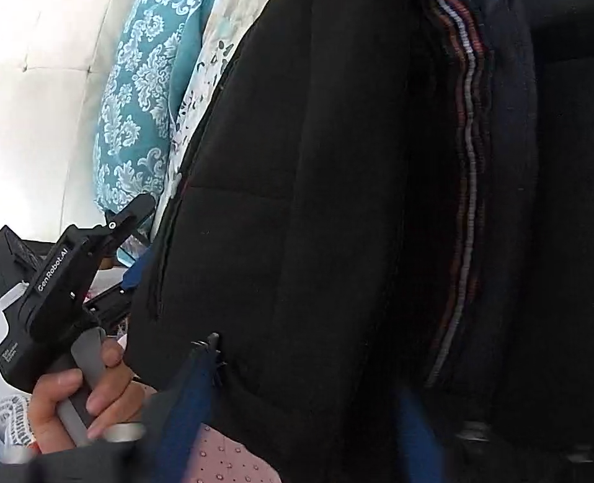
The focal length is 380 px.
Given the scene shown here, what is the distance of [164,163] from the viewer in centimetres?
67.7

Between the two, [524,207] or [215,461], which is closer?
[524,207]

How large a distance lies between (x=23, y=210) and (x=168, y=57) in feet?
1.804

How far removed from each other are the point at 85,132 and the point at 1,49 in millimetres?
374

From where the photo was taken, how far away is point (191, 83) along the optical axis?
597 millimetres

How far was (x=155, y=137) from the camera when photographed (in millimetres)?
652

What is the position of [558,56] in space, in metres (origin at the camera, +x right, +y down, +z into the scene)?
(0.078, -0.057, 0.085)

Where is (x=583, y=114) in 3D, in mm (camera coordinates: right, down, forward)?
(78, -36, 79)

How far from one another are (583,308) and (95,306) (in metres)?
0.329

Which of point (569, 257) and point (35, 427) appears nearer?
point (569, 257)

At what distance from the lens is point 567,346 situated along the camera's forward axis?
80 mm

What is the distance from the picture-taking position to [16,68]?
2.290 ft

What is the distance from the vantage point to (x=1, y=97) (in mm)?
698

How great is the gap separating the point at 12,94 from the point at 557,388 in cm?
108.4

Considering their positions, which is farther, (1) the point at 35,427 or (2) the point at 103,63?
(2) the point at 103,63

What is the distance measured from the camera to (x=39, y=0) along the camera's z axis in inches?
26.90

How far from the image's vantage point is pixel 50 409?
0.217 metres

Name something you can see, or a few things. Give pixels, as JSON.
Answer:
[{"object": "striped waistband", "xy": [467, 143]}]
